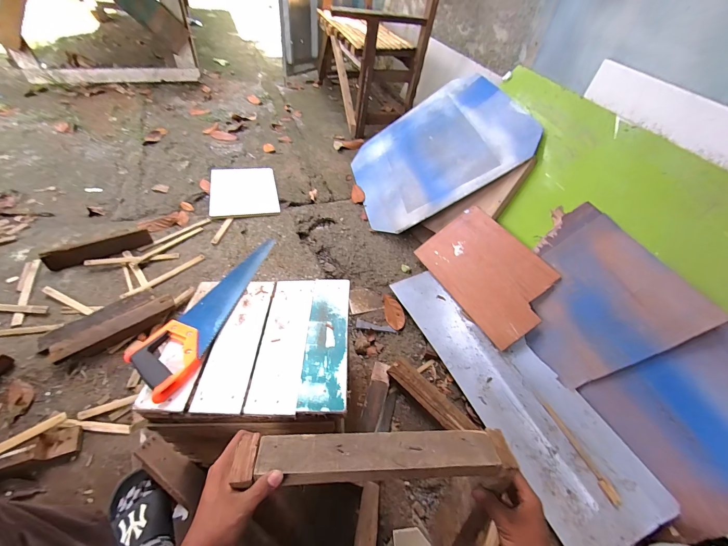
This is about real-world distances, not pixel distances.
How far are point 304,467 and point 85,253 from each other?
1236 millimetres

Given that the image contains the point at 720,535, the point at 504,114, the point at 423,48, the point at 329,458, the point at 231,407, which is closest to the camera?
the point at 329,458

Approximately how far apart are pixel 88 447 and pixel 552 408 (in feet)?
4.051

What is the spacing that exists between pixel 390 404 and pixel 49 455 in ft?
2.719

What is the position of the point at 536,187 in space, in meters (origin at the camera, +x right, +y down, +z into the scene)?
(0.641, -0.318, 1.179)

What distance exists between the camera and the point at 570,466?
83.5 centimetres

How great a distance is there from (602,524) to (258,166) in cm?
190.2

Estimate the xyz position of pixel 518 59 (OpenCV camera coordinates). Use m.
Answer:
(0.726, -1.006, 1.493)

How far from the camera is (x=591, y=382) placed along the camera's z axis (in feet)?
2.996

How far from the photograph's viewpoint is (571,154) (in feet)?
3.838

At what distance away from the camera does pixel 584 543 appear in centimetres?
73.4

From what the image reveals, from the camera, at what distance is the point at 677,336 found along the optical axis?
80.3 centimetres

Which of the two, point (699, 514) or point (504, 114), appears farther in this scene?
point (504, 114)

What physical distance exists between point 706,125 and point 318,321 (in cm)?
123.6

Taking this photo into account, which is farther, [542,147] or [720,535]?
[542,147]

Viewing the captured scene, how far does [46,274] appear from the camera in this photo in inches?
43.59

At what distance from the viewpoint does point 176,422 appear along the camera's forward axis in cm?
51.9

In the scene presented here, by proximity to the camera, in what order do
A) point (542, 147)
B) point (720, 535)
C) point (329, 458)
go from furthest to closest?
1. point (542, 147)
2. point (720, 535)
3. point (329, 458)

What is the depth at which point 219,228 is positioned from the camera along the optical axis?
4.337 ft

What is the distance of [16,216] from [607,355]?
7.261 ft

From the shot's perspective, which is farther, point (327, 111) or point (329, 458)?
point (327, 111)

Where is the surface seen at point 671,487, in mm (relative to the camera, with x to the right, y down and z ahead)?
(771, 537, 793)

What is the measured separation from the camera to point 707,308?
29.83 inches
